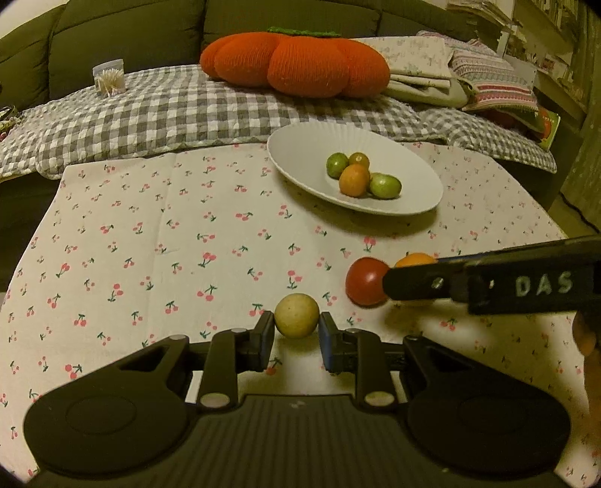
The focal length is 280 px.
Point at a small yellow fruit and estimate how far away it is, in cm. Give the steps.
Position in the image: (297, 311)
Edge pixels: (296, 293), (296, 338)
Apparent span = 338 - 293 = 45 px
Actual span: about 2.4 cm
Distance from the camera = focal length * actual span / apparent span = 280 * 2.4 / 45 = 14.9 cm
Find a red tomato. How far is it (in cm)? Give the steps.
Position in the image: (364, 288)
Edge pixels: (365, 306), (368, 257)
Apparent span = sqrt((368 - 365)^2 + (306 - 257)^2) = 49 px
Actual span: about 3.8 cm
Distance from the camera = focal length * actual span / apparent span = 280 * 3.8 / 49 = 21.7 cm
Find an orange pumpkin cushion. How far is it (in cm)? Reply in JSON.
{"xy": [295, 65], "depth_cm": 34.5}
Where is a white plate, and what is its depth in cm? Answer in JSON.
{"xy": [299, 149], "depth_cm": 33.1}
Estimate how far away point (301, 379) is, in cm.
17.1
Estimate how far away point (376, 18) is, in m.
0.686
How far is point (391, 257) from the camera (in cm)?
25.5
